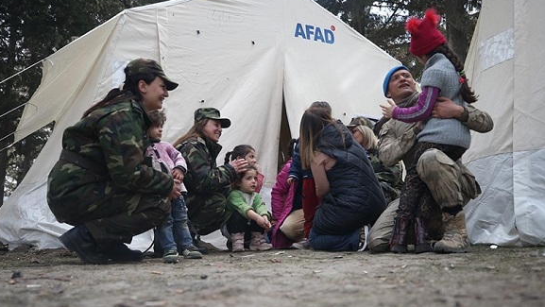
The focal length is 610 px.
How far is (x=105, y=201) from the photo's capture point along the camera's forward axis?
11.4ft

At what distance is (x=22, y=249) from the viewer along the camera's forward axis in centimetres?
561

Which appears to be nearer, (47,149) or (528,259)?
(528,259)

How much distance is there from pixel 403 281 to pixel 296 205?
2.96 metres

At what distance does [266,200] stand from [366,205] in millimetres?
1930

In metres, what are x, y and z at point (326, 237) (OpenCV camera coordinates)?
(0.40, 0.62, 4.51)

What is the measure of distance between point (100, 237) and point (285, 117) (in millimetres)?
3769

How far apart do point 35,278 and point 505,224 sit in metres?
3.37

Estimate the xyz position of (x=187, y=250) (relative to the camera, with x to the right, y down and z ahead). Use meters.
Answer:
(-0.57, 0.66, 4.11)

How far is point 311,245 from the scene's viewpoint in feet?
15.4

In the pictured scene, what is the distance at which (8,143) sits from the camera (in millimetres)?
10787

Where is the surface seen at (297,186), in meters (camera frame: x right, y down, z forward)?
(0.21, 0.28, 5.15)

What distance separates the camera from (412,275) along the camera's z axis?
2.49 metres

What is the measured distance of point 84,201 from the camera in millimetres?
3421

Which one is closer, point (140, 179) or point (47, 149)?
point (140, 179)

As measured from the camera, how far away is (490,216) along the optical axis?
472 cm

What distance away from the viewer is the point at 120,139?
10.9 ft

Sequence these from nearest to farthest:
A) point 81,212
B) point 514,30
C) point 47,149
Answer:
point 81,212 → point 514,30 → point 47,149

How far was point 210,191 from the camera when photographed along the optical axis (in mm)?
4725

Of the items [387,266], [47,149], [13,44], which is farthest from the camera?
[13,44]

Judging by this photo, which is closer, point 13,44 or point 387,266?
point 387,266

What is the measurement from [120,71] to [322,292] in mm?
4303

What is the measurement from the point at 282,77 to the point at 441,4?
4673mm
